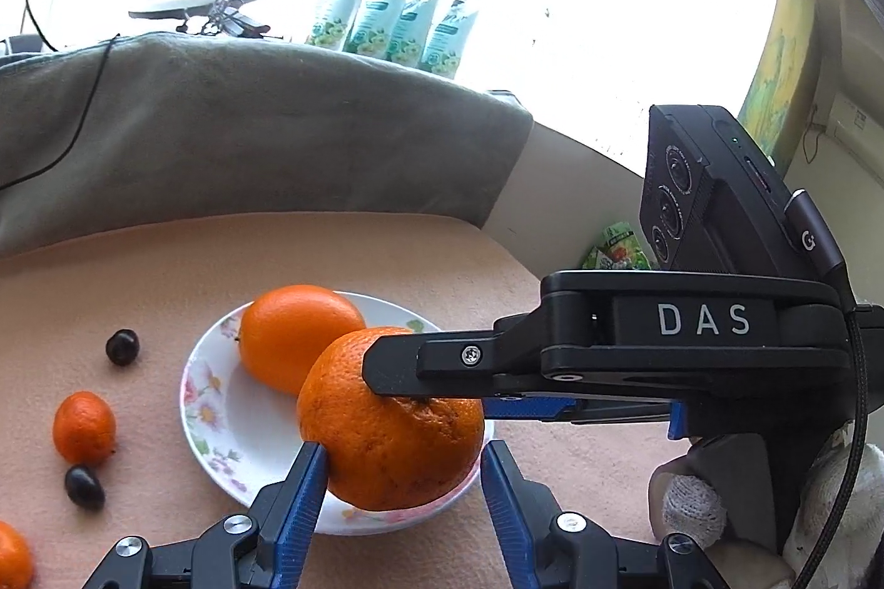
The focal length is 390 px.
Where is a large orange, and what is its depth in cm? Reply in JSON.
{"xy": [396, 453], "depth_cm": 11.6}
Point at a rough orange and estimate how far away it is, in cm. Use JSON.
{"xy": [84, 430], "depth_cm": 14.1}
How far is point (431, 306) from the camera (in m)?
0.35
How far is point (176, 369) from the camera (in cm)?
22.1
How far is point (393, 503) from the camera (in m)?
0.12
